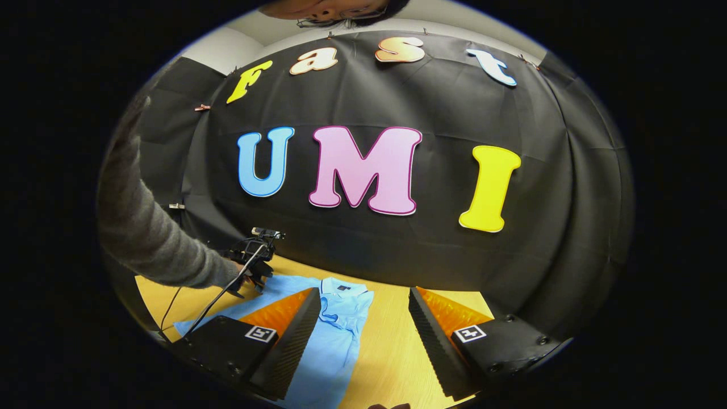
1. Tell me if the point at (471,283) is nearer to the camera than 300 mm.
No
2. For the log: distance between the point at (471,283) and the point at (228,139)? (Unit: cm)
Approximately 124.9 cm
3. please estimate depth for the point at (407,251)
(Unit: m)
Approximately 0.582 m
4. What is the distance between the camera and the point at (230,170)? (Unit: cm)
Approximately 66.2 cm
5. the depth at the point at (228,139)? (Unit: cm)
Approximately 61.9 cm
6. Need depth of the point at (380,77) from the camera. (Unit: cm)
Approximately 45.7 cm
